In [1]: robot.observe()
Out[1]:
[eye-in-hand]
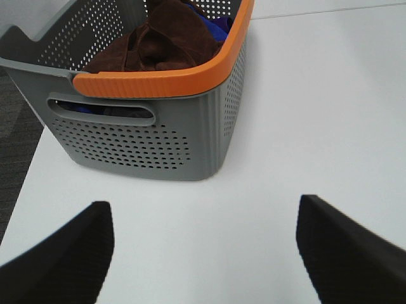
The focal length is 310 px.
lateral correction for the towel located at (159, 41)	2 in left
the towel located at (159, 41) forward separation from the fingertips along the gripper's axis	15 in
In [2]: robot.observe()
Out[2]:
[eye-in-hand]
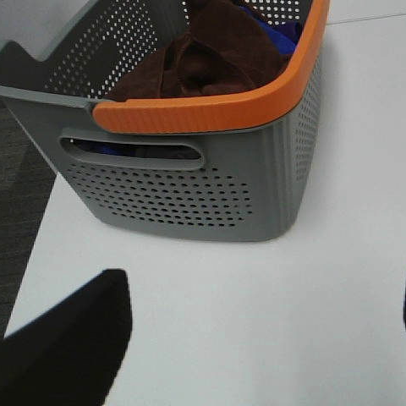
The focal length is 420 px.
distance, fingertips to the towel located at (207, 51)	15 in
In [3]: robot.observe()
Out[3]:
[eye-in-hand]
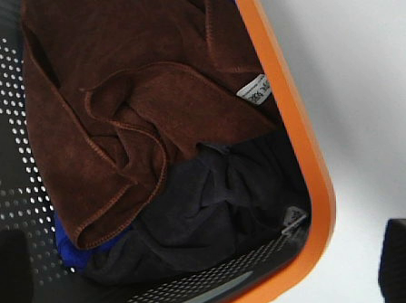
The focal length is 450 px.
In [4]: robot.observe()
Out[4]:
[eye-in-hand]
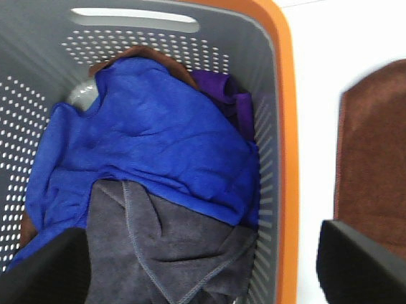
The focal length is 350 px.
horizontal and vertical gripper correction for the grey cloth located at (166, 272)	1 in left, 7 in down
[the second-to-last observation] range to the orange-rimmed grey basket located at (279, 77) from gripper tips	5 in
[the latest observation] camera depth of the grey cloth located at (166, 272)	14 in
